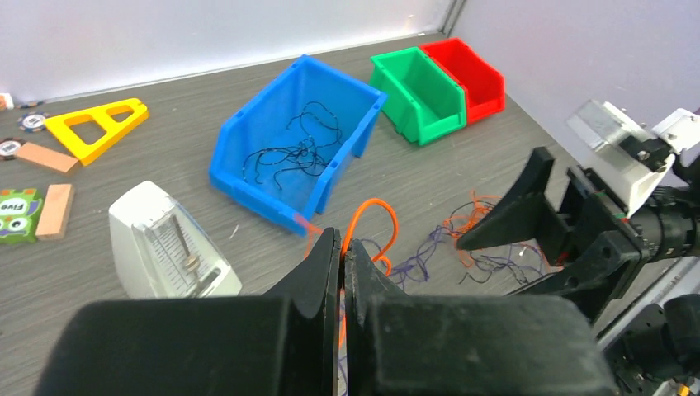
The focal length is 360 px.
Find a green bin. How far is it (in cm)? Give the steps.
Pixel: (431, 111)
Endpoints: (398, 51), (441, 136)
Span in pixels = √((441 − 398)² + (136 − 51)²) = 95 px
Physical span ≈ 18.6 cm
Distance = focal length × physical span ÷ span in pixels = 360 × 18.6 ÷ 95 = 70.5 cm
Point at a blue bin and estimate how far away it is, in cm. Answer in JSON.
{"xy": [290, 138], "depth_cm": 60.0}
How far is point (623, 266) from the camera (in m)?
0.225
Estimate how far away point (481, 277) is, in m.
0.528
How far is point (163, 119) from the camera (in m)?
0.573
